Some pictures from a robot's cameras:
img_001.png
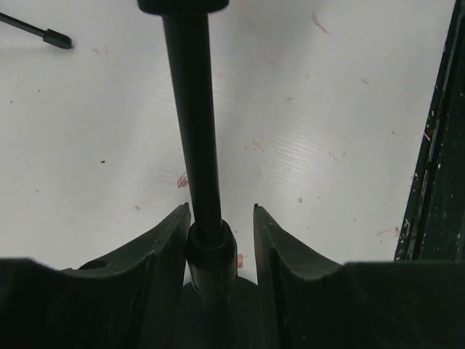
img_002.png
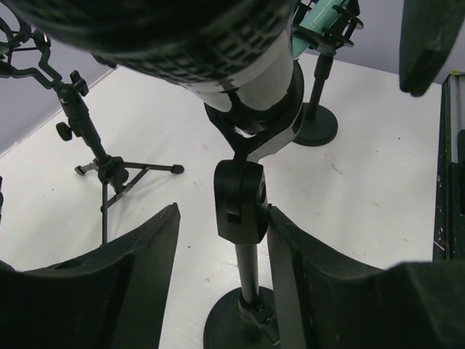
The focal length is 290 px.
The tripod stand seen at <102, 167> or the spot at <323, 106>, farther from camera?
The spot at <323, 106>.
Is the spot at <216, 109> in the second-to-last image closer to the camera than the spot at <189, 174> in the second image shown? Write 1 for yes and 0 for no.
1
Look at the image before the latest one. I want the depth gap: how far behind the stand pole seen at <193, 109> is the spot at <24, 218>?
Roughly 158 mm.
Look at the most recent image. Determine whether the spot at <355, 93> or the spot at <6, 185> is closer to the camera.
The spot at <6, 185>.
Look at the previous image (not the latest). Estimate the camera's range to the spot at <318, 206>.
Roughly 293 mm.
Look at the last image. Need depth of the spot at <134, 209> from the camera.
Roughly 438 mm.
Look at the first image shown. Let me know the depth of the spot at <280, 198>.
Roughly 288 mm.
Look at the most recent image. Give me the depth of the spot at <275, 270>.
Roughly 106 mm.
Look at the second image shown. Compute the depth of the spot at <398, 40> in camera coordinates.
Roughly 647 mm.
